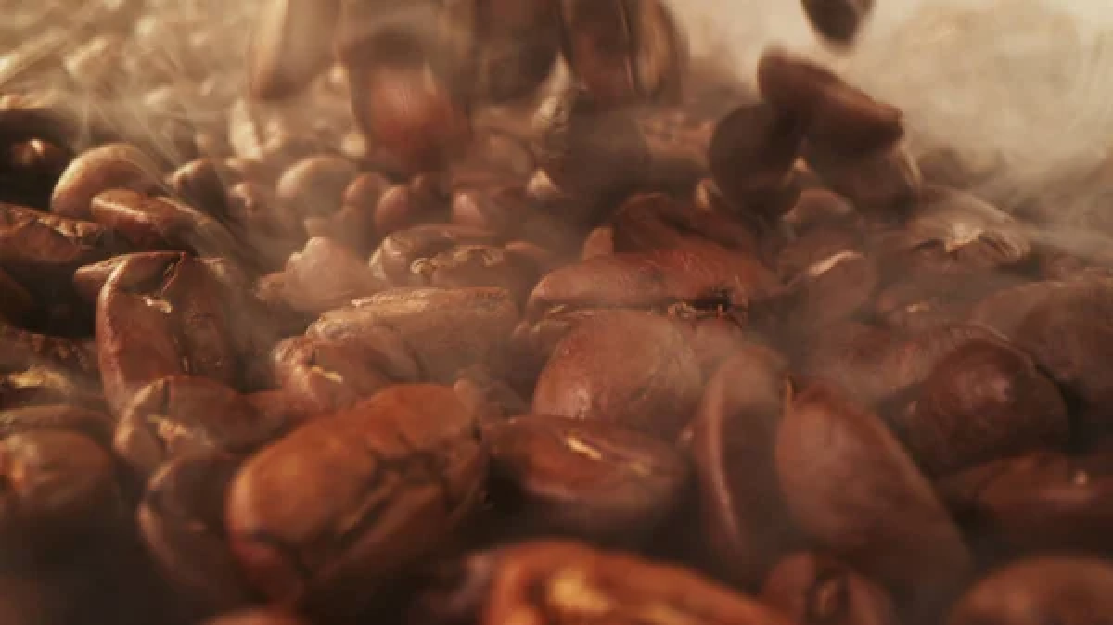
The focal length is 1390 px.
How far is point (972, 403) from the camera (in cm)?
6.5
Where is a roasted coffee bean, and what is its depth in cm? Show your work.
Position in the image: (357, 496)
Edge pixels: (242, 564), (475, 423)
Span in the image = sqrt((475 - 242)**2 + (564 - 423)**2) = 272 px
True span ~ 1.1 cm
Depth = focal length * true span / span in the image = 1390 * 1.1 / 272 = 5.6 cm
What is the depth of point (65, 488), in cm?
5.8
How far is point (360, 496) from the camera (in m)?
0.056
